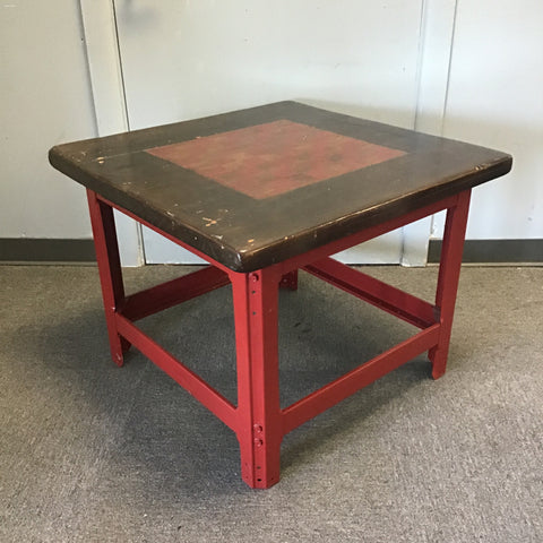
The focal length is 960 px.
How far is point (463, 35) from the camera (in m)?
2.597
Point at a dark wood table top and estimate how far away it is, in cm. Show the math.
Location: (274, 177)
Edges: (60, 170), (508, 170)
Span in the image = 508 - 60 = 448 px
True span ≈ 95.1 cm
Depth = focal length · true span / span in the image = 960 · 95.1 / 448 = 203.8 cm
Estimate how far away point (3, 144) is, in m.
2.802
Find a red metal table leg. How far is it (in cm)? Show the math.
Location: (258, 376)
Edges: (256, 272), (260, 487)
Span in the image = √((260 - 256)² + (487 - 272)²) = 215 px
True span ≈ 42.7 cm
Depth = focal length · true span / span in the image = 960 · 42.7 / 215 = 190.7 cm
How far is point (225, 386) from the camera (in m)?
2.324
